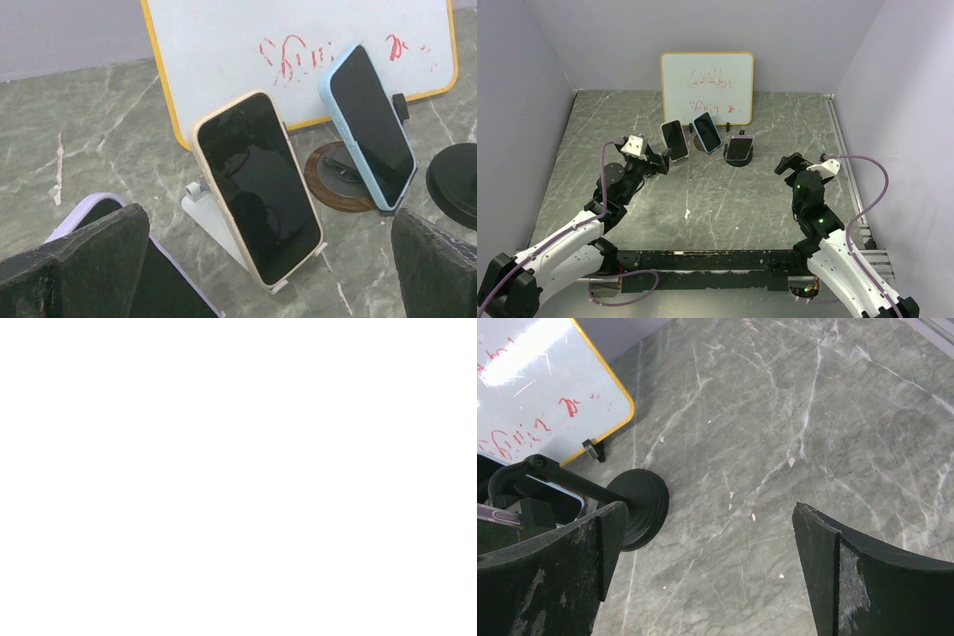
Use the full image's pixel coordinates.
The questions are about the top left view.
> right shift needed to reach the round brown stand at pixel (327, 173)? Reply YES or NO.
YES.
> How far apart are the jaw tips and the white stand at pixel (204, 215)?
268 millimeters.
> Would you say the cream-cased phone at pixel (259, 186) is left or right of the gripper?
Left.
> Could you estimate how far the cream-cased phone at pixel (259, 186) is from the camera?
321 millimeters.
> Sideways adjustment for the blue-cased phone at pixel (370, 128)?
Right: 80 millimeters.
